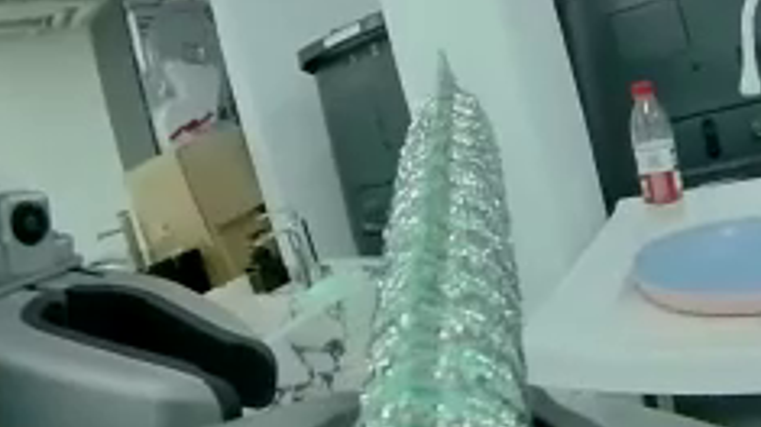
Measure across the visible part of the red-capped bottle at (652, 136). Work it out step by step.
True size ≈ 19.3 cm
Edges: (643, 81), (663, 202)
Size in the image = √((663 − 643)² + (202 − 81)²) = 123 px
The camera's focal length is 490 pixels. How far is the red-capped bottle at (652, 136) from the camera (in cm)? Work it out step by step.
Depth = focal length × true size ÷ size in the image = 490 × 19.3 ÷ 123 = 76.9 cm
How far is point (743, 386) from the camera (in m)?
0.362
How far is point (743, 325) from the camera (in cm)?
44.4
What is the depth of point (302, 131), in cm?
148.3
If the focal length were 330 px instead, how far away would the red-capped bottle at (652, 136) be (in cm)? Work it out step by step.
Depth = focal length × true size ÷ size in the image = 330 × 19.3 ÷ 123 = 51.8 cm
